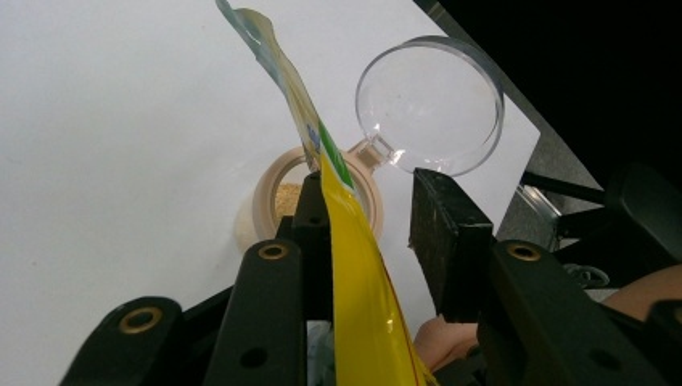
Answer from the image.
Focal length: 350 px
Q1. Tell which is farther away: the surface at [393, 114] or the surface at [164, 235].
A1. The surface at [164, 235].

Q2. Which object has the greater depth, the surface at [538, 177] or the surface at [507, 179]?
A2. The surface at [538, 177].

Q3. Distance from camera to the surface at [636, 164] minus distance to the surface at [225, 192]: what is it?
A3. About 0.080 metres.

Q4. Please compute the straight-line distance between the surface at [636, 164] and the surface at [393, 114].
A4. About 0.313 metres.

Q5. From the surface at [164, 235], how far is the surface at [507, 179]?
A5. About 0.360 metres.

